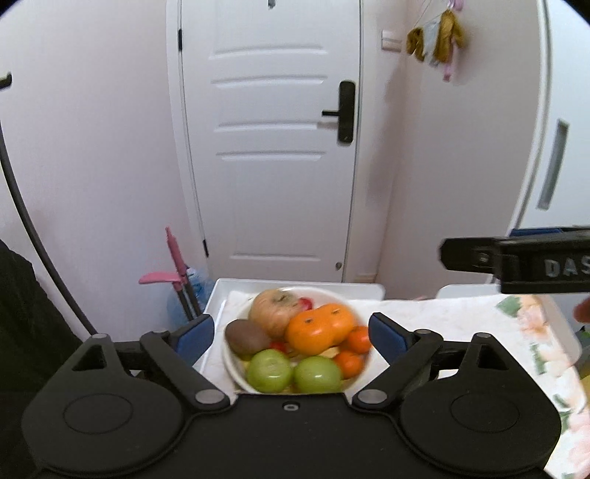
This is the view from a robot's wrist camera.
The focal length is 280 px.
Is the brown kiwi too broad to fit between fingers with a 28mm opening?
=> yes
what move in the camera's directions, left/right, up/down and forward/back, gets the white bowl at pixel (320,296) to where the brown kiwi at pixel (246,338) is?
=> 99mm left / 35mm down / 105mm back
